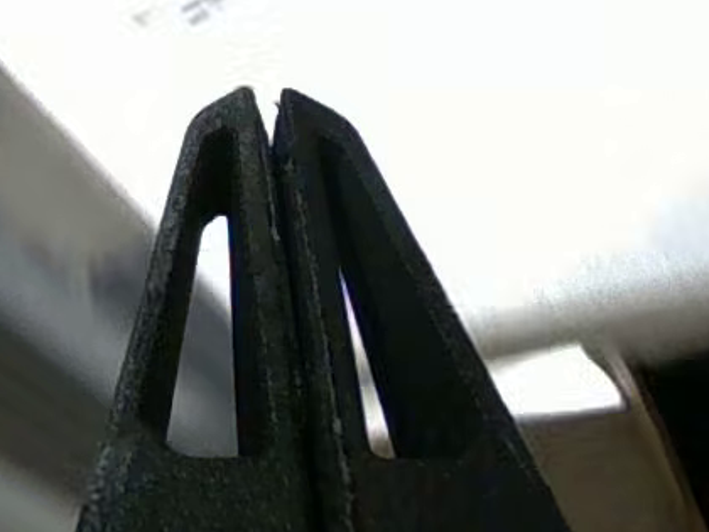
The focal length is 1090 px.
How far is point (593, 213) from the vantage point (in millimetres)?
431

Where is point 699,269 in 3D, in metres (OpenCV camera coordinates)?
(0.119, 0.000, 0.408)

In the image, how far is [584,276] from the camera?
0.421 metres

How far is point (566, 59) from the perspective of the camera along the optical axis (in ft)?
1.529

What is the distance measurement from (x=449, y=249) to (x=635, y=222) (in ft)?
0.227

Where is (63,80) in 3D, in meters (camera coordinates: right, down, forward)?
(-0.158, -0.100, 0.564)

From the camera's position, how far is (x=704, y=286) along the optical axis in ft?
1.328

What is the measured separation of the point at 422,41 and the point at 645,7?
0.094 m

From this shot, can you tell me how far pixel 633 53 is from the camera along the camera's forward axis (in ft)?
1.499

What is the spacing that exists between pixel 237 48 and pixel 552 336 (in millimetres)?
219

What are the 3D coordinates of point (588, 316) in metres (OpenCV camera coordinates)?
(0.082, 0.017, 0.414)

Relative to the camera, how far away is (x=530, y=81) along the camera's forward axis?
0.467 metres

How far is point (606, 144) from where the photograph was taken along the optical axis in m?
0.442

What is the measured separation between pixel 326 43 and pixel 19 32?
199 millimetres

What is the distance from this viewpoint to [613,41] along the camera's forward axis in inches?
18.20

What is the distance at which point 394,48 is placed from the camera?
49.9cm
